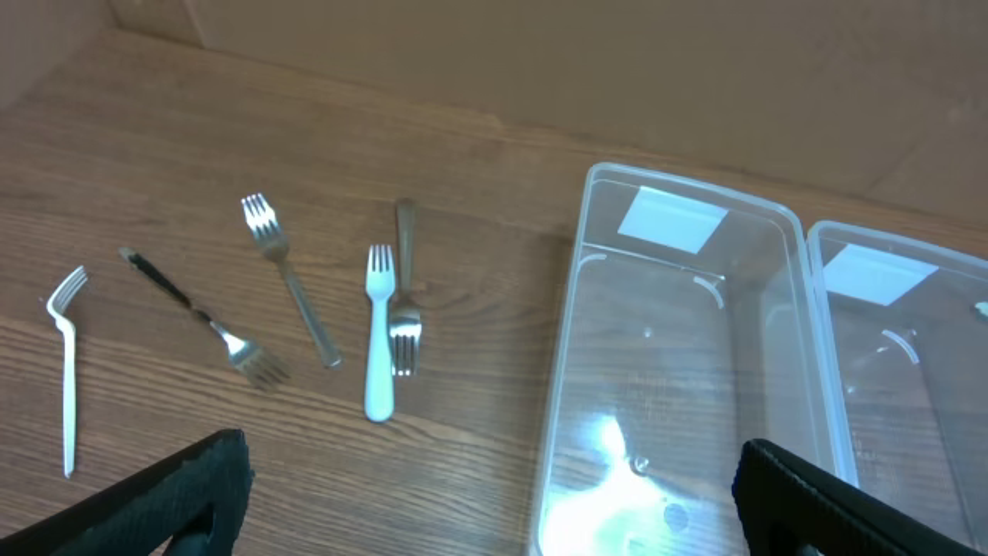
Q1. Would cropping away the right half of this picture keep the metal fork seen at [258, 213] in view?
[a] yes
[b] no
A1. [a]

Q2. Would you be wrong to say the metal fork seen at [258, 213] is in neither the centre nor the right of the picture?
[a] no
[b] yes
A2. [a]

Q3. Turned upside down, would this picture show the white plastic fork seen at [378, 391] on the gripper's right?
[a] yes
[b] no
A3. [a]

